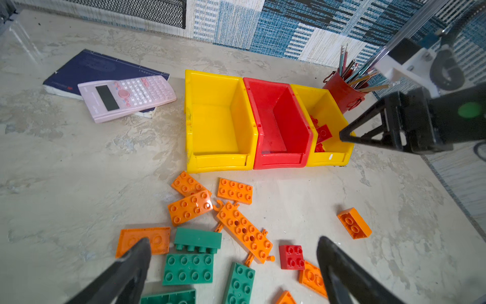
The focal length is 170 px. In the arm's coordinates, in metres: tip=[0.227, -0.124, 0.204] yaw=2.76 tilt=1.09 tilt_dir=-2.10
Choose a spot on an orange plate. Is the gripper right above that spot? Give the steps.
Orange plate: pixel (193, 206)
Spot straight below the gripper: (197, 262)
Error right in the image ≈ -0.014 m
Error up in the image ≈ 0.069 m
Image right, in the arm's axes = (cos(yaw), sin(yaw)) = (cos(2.76), sin(2.76)) = (-0.928, 0.372)
Image up, in the arm's axes = (-sin(yaw), cos(yaw)) = (-0.372, -0.928)
Move = error right × image right + error up × image up = -0.014 × (-0.928, 0.372) + 0.069 × (-0.372, -0.928) = (-0.013, -0.069) m
Goal = tip + move = (0.227, -0.124) + (-0.013, -0.069) = (0.214, -0.193) m
Length of the move = √((-0.013)² + (-0.069)²) = 0.070 m
Lined up (within 0.02 m)? 0.070 ≥ 0.02, so no
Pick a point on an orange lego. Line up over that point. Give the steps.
Orange lego: pixel (350, 217)
Spot straight below the gripper: (197, 262)
Error right in the image ≈ 0.288 m
Error up in the image ≈ 0.069 m
Image right, in the arm's axes = (cos(yaw), sin(yaw)) = (cos(2.76), sin(2.76)) = (-0.928, 0.372)
Image up, in the arm's axes = (-sin(yaw), cos(yaw)) = (-0.372, -0.928)
Move = error right × image right + error up × image up = 0.288 × (-0.928, 0.372) + 0.069 × (-0.372, -0.928) = (-0.293, 0.043) m
Goal = tip + move = (0.227, -0.124) + (-0.293, 0.043) = (-0.066, -0.081) m
Length of the move = √((-0.293)² + 0.043²) = 0.296 m
Lined up already (within 0.02 m)? 0.296 ≥ 0.02, so no
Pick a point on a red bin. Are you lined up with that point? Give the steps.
Red bin: pixel (286, 135)
Spot straight below the gripper: (197, 262)
Error right in the image ≈ 0.182 m
Error up in the image ≈ 0.239 m
Image right, in the arm's axes = (cos(yaw), sin(yaw)) = (cos(2.76), sin(2.76)) = (-0.928, 0.372)
Image up, in the arm's axes = (-sin(yaw), cos(yaw)) = (-0.372, -0.928)
Move = error right × image right + error up × image up = 0.182 × (-0.928, 0.372) + 0.239 × (-0.372, -0.928) = (-0.258, -0.154) m
Goal = tip + move = (0.227, -0.124) + (-0.258, -0.154) = (-0.031, -0.278) m
Length of the move = √((-0.258)² + (-0.154)²) = 0.300 m
Lined up (within 0.02 m)? 0.300 ≥ 0.02, so no
